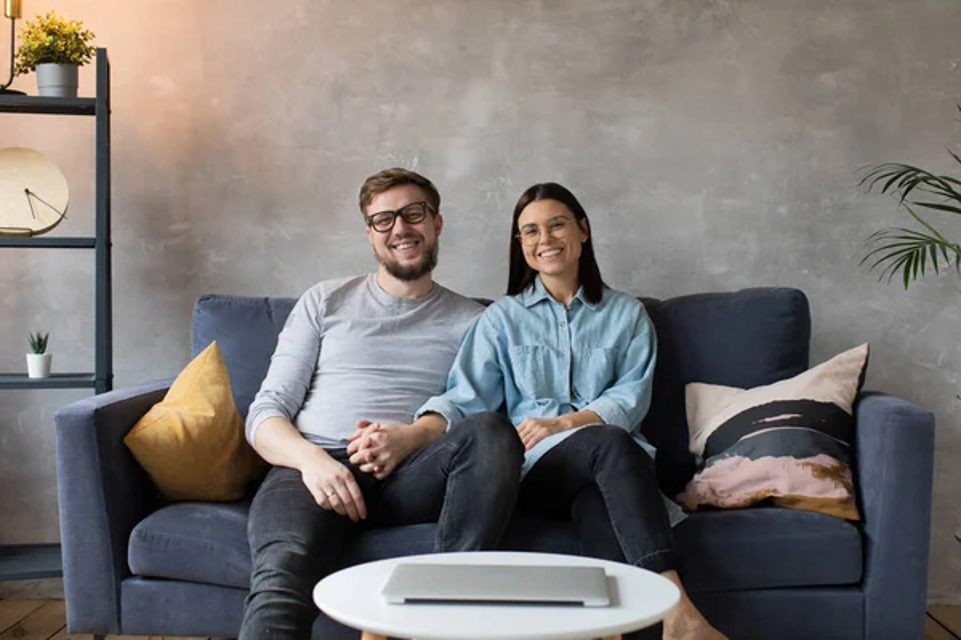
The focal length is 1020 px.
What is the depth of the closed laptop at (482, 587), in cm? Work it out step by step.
Edge pixels: (386, 582), (609, 587)
Actual size ≈ 30.7 cm
Size in pixels = √((609 − 386)² + (587 − 582)²) = 223 px
Distance = focal length × actual size ÷ size in pixels = 1020 × 30.7 ÷ 223 = 140.4 cm
